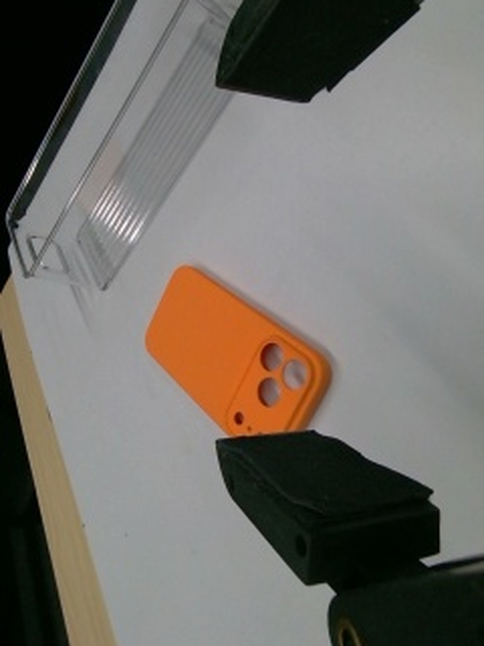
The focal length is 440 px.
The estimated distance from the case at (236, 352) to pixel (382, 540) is 0.213 metres.
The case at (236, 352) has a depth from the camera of 0.281 metres.
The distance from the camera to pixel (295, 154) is 0.287 metres.
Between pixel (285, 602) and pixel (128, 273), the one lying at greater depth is pixel (128, 273).
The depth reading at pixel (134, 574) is 0.335 metres.
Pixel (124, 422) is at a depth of 0.368 metres.
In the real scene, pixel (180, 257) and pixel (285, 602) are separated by 0.241 metres, point to point.
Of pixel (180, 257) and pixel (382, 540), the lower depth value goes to pixel (382, 540).
